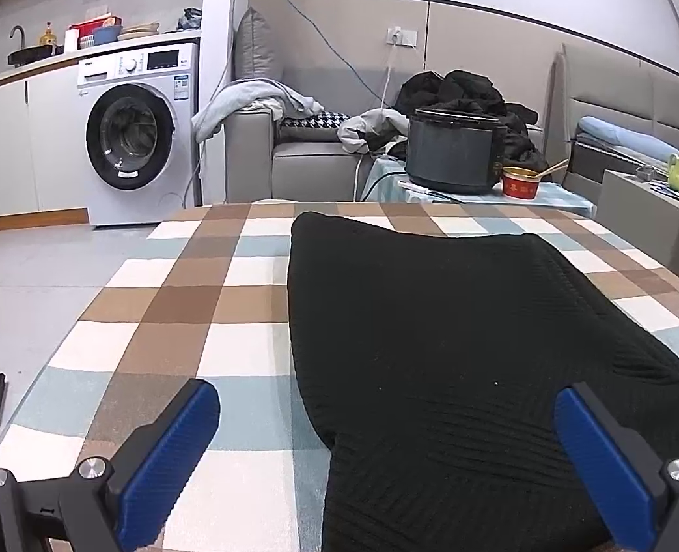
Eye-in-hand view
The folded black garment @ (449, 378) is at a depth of 0.26 metres.
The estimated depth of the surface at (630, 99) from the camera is 2.31 metres.
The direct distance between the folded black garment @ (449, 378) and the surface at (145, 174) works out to 1.97 metres.
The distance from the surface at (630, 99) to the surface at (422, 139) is 2.50 metres.
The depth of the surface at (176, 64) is 1.72 metres.
